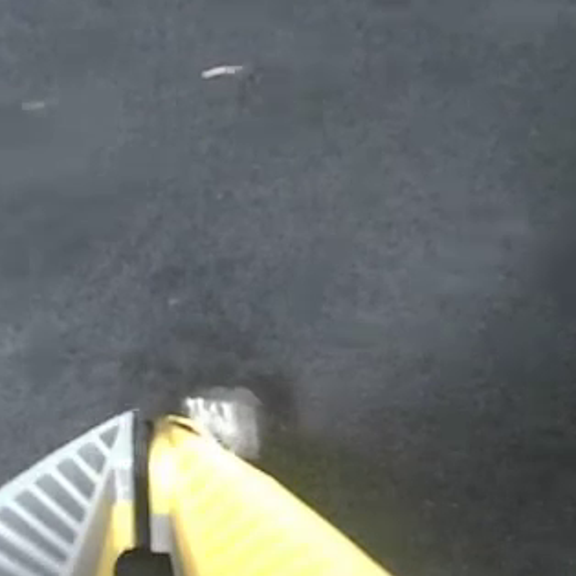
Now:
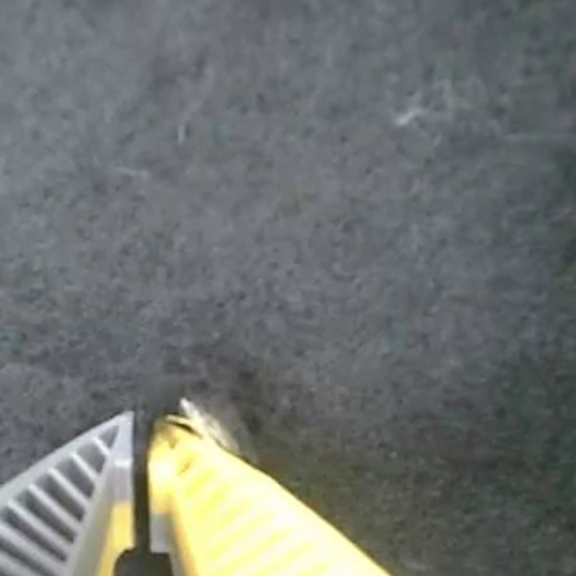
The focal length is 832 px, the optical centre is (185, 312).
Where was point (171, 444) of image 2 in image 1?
moved
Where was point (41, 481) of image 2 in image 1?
on the gripper
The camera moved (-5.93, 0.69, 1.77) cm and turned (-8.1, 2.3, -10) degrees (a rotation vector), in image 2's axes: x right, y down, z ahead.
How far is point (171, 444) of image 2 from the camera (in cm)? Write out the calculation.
Match in image 1: it moved, so can't triangulate
Depth by eye ≈ 11.0 cm
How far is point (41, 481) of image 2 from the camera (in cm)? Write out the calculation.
Match in image 1: it moves with the camera, so can't triangulate
Depth by eye ≈ 10.4 cm
